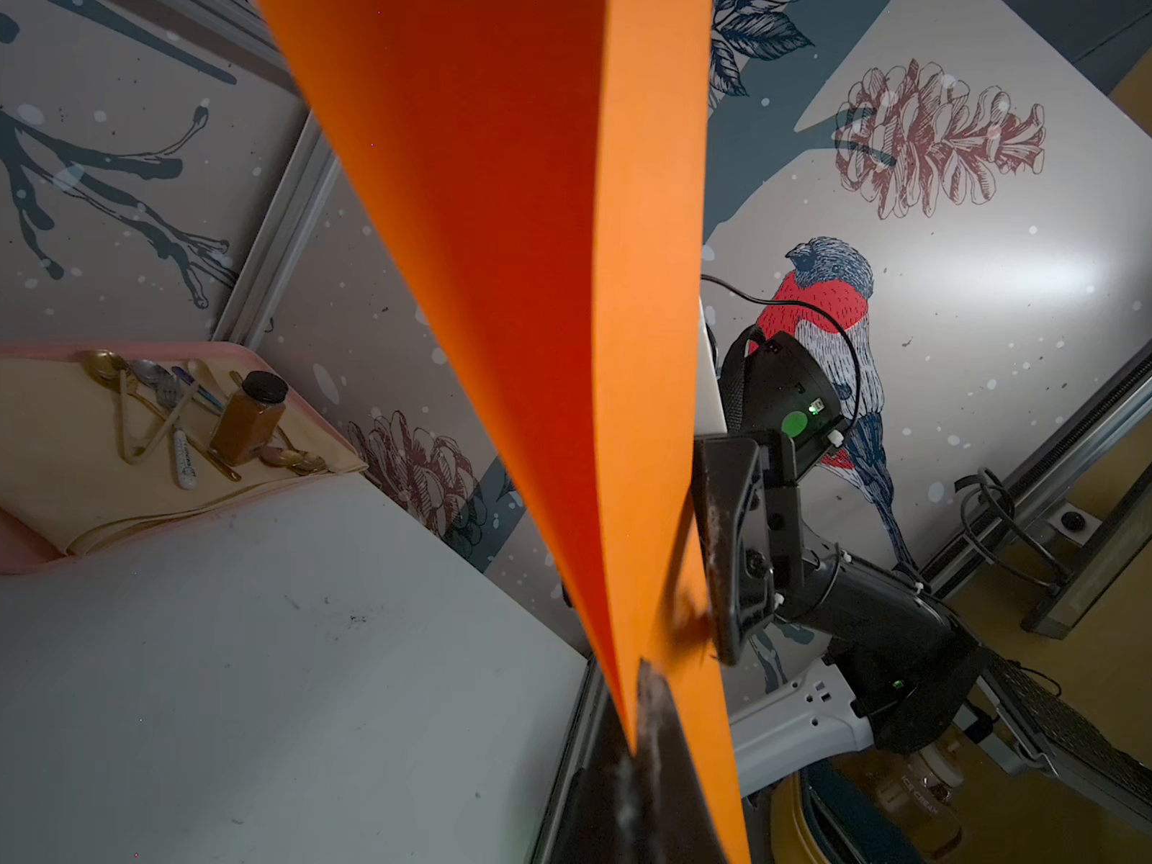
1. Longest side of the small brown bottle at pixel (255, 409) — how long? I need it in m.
0.117 m
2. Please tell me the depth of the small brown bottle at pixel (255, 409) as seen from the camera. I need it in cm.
56.7 cm
